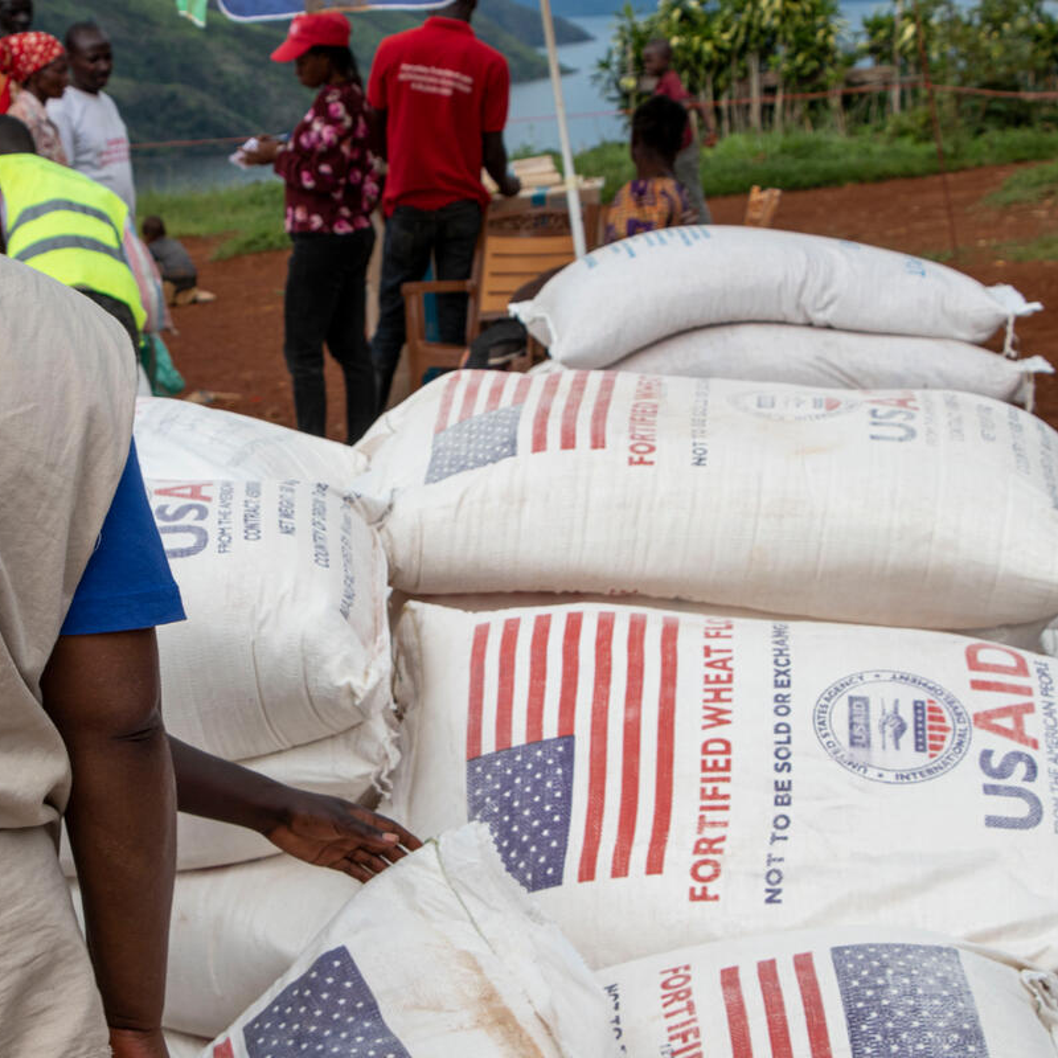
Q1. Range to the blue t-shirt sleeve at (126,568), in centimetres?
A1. 260.8 centimetres.

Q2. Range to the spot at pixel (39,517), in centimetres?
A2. 256.0 centimetres.

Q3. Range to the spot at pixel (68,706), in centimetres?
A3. 262.4 centimetres.

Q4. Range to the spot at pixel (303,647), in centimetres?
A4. 335.6 centimetres.

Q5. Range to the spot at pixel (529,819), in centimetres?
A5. 329.9 centimetres.

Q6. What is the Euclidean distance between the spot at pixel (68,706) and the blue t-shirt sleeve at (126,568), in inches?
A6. 7.0 inches.

